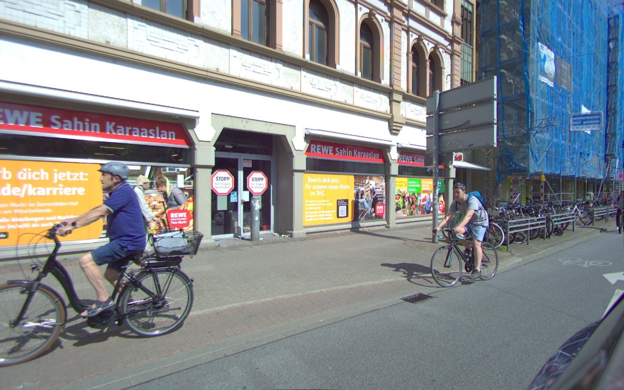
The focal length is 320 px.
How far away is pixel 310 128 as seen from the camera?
394 inches

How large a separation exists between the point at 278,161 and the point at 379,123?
4.29 meters

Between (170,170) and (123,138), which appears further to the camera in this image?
(170,170)

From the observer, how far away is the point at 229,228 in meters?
10.3

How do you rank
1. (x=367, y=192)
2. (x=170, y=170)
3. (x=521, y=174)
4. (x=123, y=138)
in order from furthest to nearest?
(x=521, y=174) → (x=367, y=192) → (x=170, y=170) → (x=123, y=138)

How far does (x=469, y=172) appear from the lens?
1993 cm

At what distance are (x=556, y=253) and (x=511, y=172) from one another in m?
11.7

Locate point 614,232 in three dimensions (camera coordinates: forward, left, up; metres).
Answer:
(12.86, -12.23, -1.59)

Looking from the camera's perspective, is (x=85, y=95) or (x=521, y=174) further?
(x=521, y=174)

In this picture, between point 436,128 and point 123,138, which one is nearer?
point 123,138

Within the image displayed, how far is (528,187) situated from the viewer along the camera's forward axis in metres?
22.5

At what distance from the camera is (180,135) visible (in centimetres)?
776

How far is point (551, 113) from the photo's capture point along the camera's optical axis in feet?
61.2

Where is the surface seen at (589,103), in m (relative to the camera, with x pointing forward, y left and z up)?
(24.13, -21.08, 6.34)

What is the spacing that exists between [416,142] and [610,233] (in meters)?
8.15

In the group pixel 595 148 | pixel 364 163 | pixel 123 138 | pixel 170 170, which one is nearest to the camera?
pixel 123 138

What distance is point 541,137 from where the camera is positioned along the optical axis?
17.9m

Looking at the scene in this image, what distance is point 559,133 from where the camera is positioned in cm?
1976

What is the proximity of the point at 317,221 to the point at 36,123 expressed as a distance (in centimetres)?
733

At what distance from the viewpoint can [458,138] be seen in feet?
29.4

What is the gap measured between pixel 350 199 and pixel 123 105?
749 centimetres

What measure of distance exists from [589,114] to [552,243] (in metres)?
16.9

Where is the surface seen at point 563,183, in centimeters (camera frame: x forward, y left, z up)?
(2418, -1916, 58)
